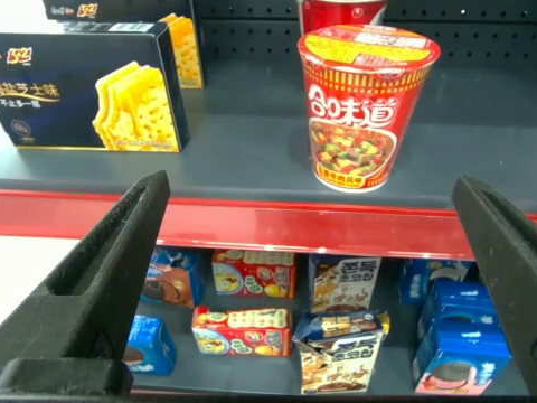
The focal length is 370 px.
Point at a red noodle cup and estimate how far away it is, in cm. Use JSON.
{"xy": [367, 62], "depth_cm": 22.7}
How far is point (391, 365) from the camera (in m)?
0.585
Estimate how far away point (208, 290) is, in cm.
67.4
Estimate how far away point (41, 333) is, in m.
0.069
